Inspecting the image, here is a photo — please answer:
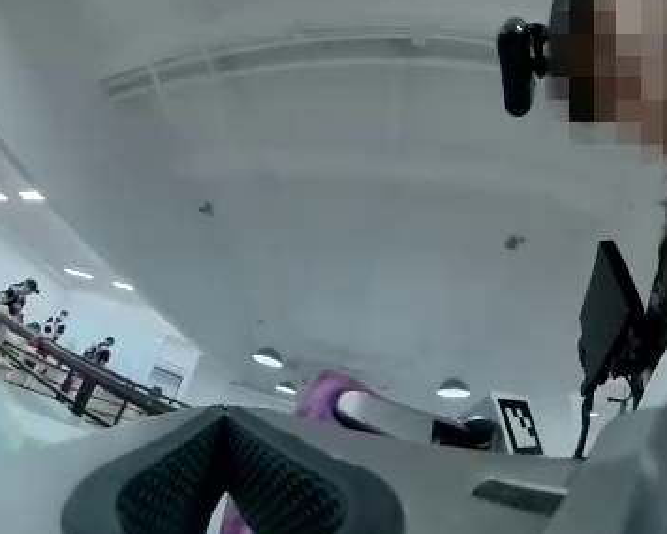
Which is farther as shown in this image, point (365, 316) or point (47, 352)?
point (365, 316)

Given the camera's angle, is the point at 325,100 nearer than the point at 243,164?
Yes

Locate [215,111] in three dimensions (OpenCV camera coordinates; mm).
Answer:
(-1221, -1772, 2741)

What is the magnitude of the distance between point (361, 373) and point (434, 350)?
76.04 inches

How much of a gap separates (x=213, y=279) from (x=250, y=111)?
3.366 metres

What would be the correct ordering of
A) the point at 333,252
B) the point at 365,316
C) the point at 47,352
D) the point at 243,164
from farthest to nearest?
the point at 365,316 → the point at 333,252 → the point at 243,164 → the point at 47,352

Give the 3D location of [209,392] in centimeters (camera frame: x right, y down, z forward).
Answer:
(-297.4, 327.6, 643.1)

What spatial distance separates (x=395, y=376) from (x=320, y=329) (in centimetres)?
214.0

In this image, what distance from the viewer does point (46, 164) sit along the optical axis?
1.748m

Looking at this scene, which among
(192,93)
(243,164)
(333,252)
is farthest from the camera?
(333,252)

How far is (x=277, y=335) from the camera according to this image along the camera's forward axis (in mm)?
6300

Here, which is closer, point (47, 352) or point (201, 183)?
point (47, 352)

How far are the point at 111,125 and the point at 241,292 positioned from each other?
377.4 cm

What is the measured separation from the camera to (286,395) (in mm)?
7741

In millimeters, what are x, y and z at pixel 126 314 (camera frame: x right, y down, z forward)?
(-5165, 1314, 5891)

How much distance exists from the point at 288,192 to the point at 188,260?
221.7 centimetres

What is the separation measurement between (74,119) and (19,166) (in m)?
0.805

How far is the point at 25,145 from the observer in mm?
1482

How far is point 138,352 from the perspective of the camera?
562.8 centimetres

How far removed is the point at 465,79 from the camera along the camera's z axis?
238.5 cm

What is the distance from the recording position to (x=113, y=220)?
2.780 metres

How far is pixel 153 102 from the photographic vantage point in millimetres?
2567

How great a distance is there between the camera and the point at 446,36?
1.894 metres
